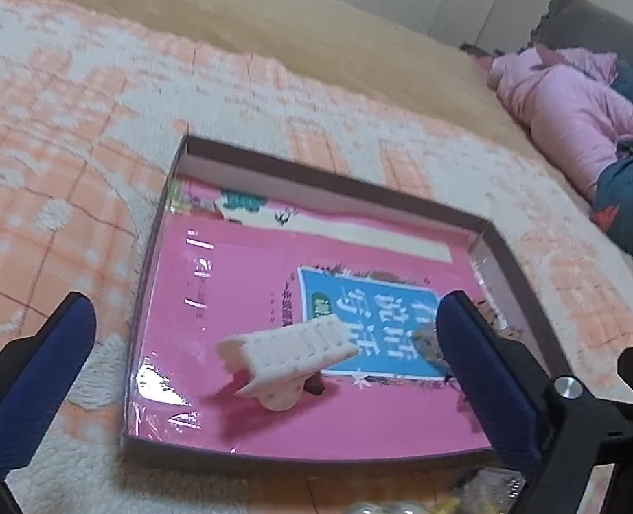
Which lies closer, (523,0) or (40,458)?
(40,458)

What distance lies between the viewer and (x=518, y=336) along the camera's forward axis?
1.111 feet

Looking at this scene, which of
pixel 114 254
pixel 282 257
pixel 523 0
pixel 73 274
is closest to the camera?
pixel 73 274

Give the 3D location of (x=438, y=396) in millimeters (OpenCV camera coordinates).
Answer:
(82, 96, 266)

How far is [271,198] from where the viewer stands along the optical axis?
340mm

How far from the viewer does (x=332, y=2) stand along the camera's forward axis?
1.35m

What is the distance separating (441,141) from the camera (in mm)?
621

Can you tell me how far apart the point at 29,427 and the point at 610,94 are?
114.8cm

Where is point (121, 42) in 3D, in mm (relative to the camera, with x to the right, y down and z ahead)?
(-243, -266, 441)

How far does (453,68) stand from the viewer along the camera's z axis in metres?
1.26

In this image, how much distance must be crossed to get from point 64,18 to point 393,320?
1.814 feet

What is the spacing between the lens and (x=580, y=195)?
804 millimetres

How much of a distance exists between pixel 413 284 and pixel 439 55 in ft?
4.29

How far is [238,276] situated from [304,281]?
47 millimetres

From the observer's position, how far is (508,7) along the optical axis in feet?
7.69

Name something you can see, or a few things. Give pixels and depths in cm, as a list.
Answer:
- shallow box tray [332,235]: 34.3 cm

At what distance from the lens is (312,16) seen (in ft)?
3.25

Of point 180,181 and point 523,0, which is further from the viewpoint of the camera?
point 523,0
